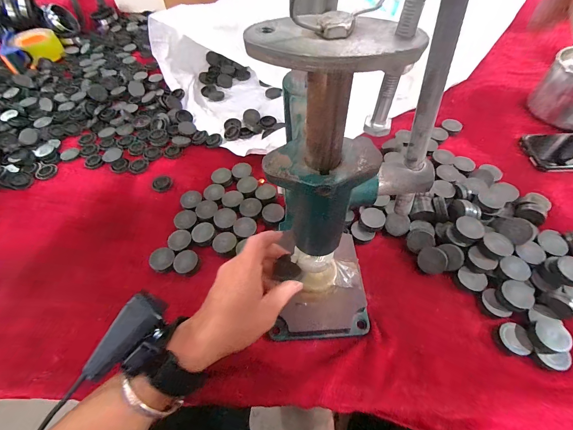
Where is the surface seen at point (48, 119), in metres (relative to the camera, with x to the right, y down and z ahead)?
(-0.477, -0.191, 0.542)

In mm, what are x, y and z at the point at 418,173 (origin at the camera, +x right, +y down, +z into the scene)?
(100, -32, 214)

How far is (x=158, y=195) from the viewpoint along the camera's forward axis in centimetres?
45.5

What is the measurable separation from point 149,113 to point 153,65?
202 mm

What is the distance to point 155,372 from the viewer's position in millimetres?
223

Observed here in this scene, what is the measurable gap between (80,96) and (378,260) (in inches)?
26.66

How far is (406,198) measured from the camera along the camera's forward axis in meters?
0.236

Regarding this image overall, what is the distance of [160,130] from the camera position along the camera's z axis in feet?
1.699

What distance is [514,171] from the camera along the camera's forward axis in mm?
447

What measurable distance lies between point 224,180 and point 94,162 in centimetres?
24.6

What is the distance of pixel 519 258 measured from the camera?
0.345m

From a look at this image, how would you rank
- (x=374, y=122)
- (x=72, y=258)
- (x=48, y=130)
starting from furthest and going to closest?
(x=72, y=258) > (x=48, y=130) > (x=374, y=122)

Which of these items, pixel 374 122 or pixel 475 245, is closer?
pixel 374 122

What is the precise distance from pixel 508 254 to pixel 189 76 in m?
0.651

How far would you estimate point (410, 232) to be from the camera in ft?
1.228

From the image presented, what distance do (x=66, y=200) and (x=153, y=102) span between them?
0.264 m

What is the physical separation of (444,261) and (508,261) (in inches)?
2.82

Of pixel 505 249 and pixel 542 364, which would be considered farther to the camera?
pixel 505 249

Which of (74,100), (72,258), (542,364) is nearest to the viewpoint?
(542,364)

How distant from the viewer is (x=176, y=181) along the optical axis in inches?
18.12

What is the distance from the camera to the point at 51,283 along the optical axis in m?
0.709

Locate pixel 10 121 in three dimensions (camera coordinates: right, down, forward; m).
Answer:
(-0.551, -0.187, 0.538)

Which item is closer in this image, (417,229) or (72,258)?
(417,229)
